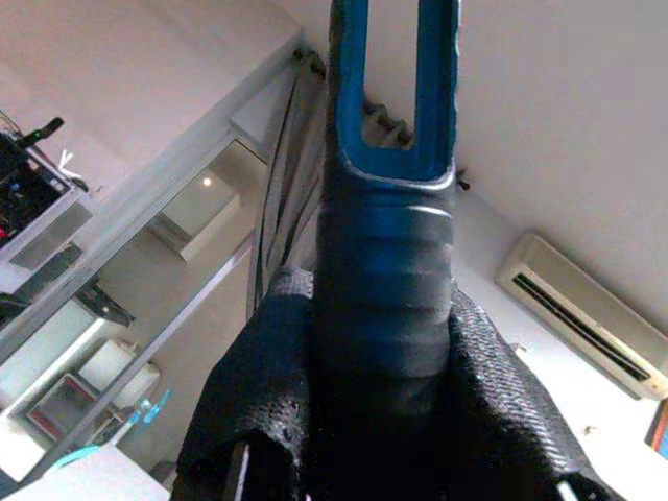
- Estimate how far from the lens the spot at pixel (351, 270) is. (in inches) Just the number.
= 2.4
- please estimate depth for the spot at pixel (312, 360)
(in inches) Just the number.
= 2.5
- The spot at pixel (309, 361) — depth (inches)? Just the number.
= 2.5
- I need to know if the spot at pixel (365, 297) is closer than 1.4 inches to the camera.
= No.
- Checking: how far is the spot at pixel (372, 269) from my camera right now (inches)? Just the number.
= 2.4
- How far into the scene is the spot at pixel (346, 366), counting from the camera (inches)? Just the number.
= 2.4
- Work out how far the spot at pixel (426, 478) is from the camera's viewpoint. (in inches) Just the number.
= 2.5
